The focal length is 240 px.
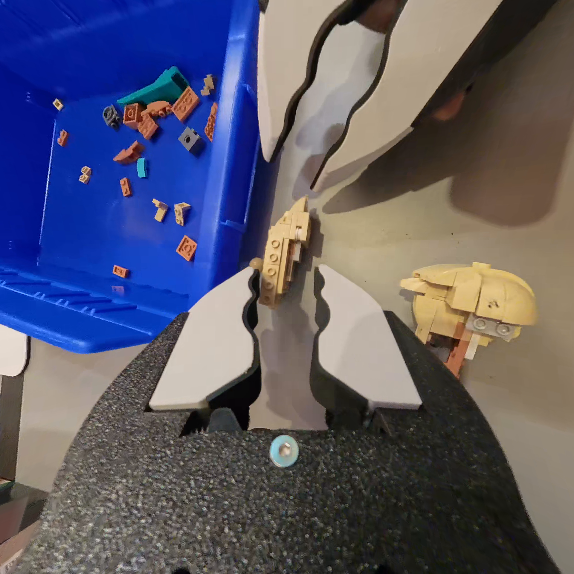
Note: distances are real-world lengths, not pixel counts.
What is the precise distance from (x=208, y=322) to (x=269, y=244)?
0.065m

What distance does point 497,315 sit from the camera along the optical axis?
0.093 metres

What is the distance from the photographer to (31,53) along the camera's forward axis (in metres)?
0.214

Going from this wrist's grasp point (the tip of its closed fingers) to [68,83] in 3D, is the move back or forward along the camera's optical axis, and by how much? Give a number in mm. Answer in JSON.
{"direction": "forward", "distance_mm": 97}

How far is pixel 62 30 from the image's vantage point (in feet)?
0.609

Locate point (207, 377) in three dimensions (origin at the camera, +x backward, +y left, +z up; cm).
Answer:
(-6.9, 2.3, -2.6)

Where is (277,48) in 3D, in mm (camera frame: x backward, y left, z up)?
(-97, 4, 96)

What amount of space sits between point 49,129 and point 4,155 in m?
0.053

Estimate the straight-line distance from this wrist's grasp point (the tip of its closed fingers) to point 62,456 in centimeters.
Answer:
32.5

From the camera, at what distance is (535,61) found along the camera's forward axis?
0.421 ft

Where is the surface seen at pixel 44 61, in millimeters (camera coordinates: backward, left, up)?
(-219, 221, 205)

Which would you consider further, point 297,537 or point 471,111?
point 471,111

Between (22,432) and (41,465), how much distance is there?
4.9 centimetres

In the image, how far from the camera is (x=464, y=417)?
5.9cm

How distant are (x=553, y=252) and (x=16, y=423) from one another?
52.4cm

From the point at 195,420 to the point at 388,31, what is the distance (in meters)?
0.143

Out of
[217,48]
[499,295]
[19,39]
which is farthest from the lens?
[19,39]

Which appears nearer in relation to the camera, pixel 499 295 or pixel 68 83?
pixel 499 295

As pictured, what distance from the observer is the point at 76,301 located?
14.4 cm

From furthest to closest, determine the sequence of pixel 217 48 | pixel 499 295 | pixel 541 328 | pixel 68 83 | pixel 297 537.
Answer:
pixel 68 83
pixel 217 48
pixel 541 328
pixel 499 295
pixel 297 537

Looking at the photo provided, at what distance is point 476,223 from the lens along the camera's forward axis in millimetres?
136

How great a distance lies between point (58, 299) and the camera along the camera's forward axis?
0.482 ft

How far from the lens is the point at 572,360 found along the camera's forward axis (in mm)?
121

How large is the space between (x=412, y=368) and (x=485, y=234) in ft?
0.363

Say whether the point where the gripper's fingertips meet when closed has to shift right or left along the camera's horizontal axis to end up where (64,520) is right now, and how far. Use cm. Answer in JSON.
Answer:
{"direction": "left", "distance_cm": 4.0}

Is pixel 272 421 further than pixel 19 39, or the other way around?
pixel 19 39

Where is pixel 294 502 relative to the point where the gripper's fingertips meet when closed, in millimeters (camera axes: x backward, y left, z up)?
(101, -2, -48)
